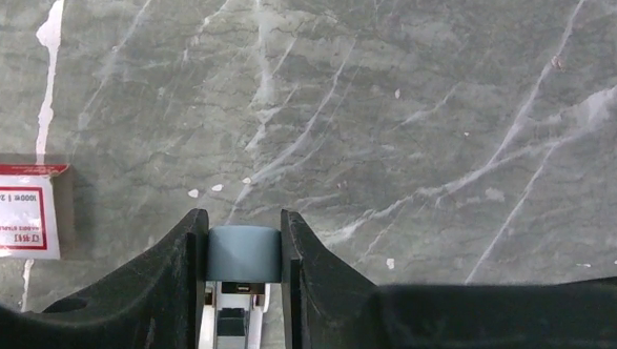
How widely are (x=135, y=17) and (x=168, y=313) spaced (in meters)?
0.14

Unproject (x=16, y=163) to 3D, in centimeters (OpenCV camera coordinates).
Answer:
(-12.9, -0.5, 18.9)

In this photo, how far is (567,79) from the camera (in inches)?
7.97

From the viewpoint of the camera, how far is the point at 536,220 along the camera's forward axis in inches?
8.38

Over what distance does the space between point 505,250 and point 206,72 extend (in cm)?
15.4

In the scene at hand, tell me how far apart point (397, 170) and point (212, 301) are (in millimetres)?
96

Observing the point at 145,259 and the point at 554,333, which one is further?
the point at 145,259

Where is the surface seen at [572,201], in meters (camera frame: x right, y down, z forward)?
(0.115, 0.012, 0.213)

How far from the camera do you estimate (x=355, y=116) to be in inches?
7.79

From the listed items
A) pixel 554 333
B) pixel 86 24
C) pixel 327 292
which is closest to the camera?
pixel 554 333

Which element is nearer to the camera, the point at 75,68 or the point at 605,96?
the point at 75,68

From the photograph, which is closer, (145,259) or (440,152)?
(145,259)

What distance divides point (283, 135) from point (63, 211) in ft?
0.33

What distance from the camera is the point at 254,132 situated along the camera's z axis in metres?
0.20

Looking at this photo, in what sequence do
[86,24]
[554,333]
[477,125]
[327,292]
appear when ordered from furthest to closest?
[477,125] > [86,24] > [327,292] > [554,333]

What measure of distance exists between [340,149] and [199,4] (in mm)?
85

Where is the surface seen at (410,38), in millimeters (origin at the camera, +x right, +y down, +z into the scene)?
(42, -57, 194)

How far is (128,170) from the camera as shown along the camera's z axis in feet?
0.64

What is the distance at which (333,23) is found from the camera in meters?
0.19

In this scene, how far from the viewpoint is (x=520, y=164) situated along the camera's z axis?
0.681ft

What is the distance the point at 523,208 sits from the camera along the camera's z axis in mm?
211

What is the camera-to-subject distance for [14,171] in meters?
0.18

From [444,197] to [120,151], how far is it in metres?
0.14
